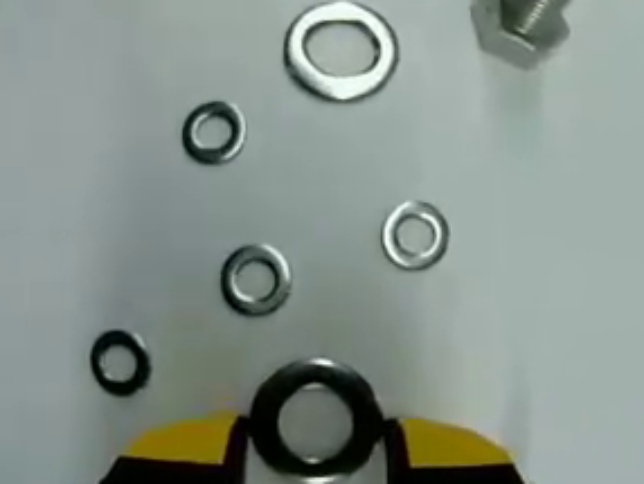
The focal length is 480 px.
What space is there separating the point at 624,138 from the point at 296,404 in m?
0.136

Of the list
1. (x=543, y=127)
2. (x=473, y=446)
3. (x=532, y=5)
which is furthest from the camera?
(x=543, y=127)

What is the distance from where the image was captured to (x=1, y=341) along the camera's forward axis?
0.408ft

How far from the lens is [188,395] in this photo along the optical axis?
0.124m

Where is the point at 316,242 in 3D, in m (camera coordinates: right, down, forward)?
(-0.002, 0.000, 0.131)

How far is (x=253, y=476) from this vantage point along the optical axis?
0.121 m

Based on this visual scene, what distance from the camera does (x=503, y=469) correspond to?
8.2cm

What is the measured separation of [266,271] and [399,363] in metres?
0.044

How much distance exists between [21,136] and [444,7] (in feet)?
0.487

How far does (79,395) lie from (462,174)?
0.426ft

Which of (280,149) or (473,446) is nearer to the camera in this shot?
(473,446)

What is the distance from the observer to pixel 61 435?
0.121 meters

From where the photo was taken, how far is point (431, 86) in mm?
138

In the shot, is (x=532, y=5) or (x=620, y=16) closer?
(x=532, y=5)

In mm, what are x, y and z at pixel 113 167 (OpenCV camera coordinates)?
(-62, -22, 132)

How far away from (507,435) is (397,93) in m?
0.107

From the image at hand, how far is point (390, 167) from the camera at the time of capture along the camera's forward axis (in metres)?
0.134

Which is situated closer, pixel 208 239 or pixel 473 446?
pixel 473 446

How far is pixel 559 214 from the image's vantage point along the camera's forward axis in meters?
0.134

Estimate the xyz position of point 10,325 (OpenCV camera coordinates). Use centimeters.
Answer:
(-9.7, 2.8, 12.5)

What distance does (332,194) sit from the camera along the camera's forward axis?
13.3 cm

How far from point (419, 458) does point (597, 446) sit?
0.080 meters

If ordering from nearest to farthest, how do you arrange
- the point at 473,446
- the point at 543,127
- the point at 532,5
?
1. the point at 473,446
2. the point at 532,5
3. the point at 543,127
